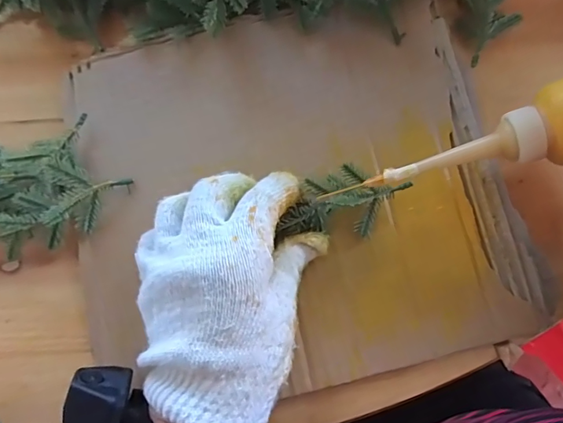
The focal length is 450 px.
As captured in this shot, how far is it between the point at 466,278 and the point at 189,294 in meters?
0.169

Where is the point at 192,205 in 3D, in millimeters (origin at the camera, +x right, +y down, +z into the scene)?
(-46, -3, 249)

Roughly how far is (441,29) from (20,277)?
330 mm

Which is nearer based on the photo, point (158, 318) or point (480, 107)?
point (158, 318)

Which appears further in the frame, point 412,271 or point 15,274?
point 15,274

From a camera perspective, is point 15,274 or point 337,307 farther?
point 15,274

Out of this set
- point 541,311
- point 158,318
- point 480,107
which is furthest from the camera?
point 480,107

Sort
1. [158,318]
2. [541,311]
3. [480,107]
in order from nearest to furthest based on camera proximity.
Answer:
1. [158,318]
2. [541,311]
3. [480,107]

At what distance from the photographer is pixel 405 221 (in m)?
0.287

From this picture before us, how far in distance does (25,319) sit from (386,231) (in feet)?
0.777

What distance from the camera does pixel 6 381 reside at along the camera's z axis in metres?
0.299

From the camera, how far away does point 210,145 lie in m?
0.312

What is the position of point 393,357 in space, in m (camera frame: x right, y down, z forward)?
(0.069, 0.089, 0.269)

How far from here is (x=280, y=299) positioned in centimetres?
24.3

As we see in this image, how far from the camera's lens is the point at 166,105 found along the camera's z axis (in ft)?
1.050

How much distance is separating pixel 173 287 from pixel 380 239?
130 mm

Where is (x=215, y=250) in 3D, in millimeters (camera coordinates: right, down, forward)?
(-31, 19, 228)

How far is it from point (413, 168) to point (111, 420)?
0.665ft

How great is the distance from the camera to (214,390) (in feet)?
0.703

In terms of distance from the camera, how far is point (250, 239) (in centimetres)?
23.0

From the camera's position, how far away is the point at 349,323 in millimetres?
276

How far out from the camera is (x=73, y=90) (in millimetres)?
338
